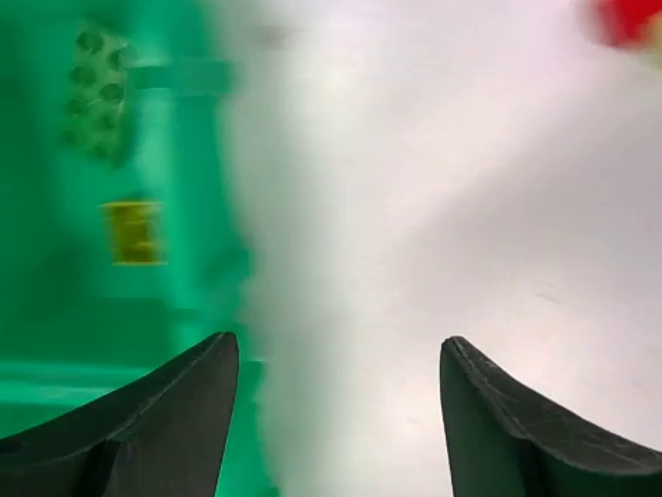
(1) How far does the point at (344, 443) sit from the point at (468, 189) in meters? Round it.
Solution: 0.16 metres.
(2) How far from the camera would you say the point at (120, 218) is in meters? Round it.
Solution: 0.28 metres.
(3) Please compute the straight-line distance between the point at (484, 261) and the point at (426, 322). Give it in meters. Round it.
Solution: 0.04 metres.
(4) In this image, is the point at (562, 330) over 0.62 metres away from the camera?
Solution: No.
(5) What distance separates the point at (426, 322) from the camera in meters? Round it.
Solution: 0.28 metres.
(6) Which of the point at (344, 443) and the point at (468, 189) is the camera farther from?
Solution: The point at (344, 443).
